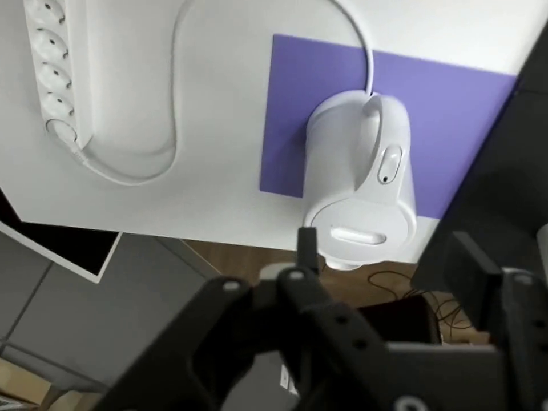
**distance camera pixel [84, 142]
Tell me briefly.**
From the viewpoint of this photo, pixel [84, 142] is 24.0in away.

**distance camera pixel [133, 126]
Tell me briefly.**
From the viewpoint of this photo, pixel [133, 126] is 24.1in away.

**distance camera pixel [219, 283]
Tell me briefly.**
From the viewpoint of this photo, pixel [219, 283] is 4.6in away.

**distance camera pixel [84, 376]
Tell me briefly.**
From the viewpoint of this photo, pixel [84, 376] is 57.1in away.

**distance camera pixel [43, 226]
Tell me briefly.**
From the viewpoint of this photo, pixel [43, 226] is 49.5in away.

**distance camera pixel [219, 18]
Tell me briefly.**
From the viewpoint of this photo, pixel [219, 18] is 19.0in away.

